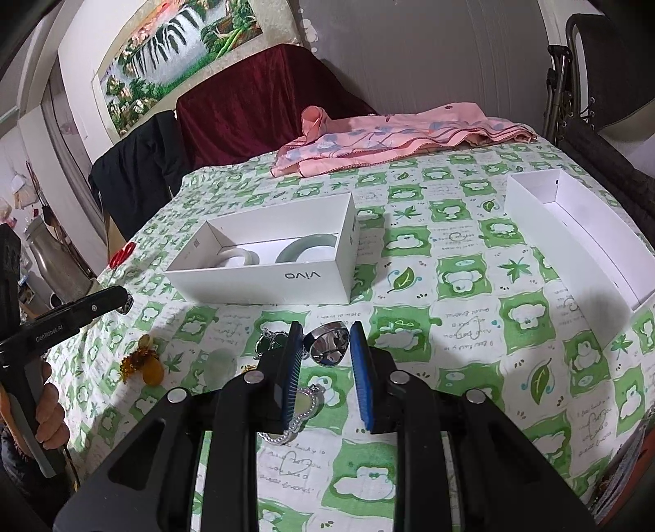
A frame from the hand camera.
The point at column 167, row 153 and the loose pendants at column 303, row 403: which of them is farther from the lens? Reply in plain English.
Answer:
The point at column 167, row 153, I'd say.
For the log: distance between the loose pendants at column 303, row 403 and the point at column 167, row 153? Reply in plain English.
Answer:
That's roughly 98 centimetres.
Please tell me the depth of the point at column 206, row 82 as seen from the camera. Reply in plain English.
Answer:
The point at column 206, row 82 sits about 50 centimetres away.
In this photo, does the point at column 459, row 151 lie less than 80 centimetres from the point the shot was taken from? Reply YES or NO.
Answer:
YES
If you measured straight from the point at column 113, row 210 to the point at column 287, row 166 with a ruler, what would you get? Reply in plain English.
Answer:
That's roughly 91 centimetres.
